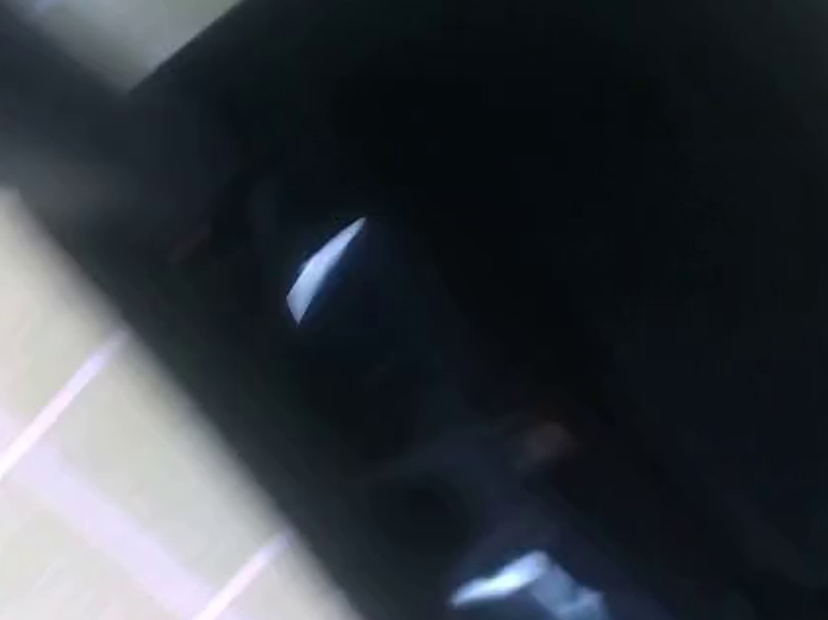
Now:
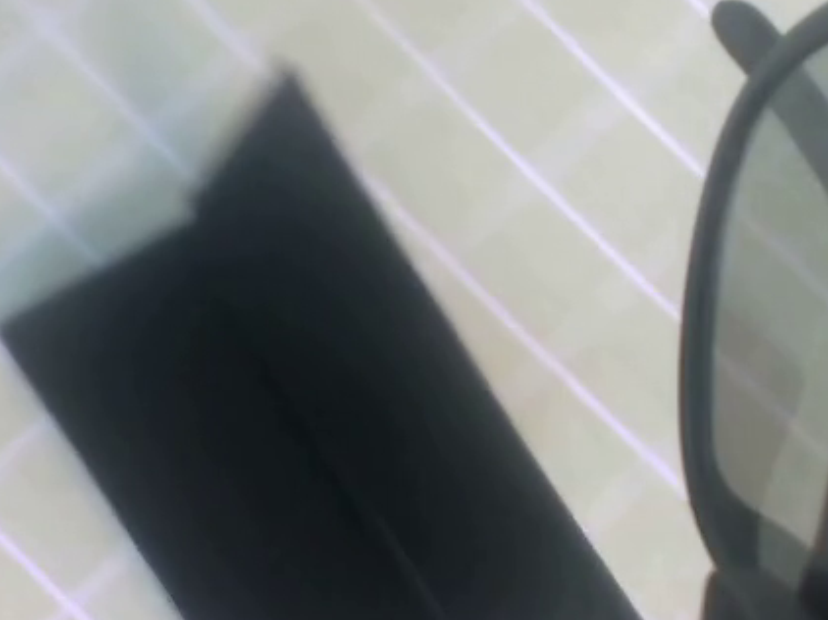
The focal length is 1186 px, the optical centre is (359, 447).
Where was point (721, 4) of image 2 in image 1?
out of view
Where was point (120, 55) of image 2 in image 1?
out of view
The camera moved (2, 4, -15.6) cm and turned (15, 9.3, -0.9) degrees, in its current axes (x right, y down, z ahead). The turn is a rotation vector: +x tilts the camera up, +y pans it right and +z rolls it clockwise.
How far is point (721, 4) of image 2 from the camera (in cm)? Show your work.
Match in image 1: out of view, so can't triangulate
Estimated depth ≈ 40.5 cm
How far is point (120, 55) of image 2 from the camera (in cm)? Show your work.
Match in image 1: out of view, so can't triangulate
Estimated depth ≈ 39.2 cm
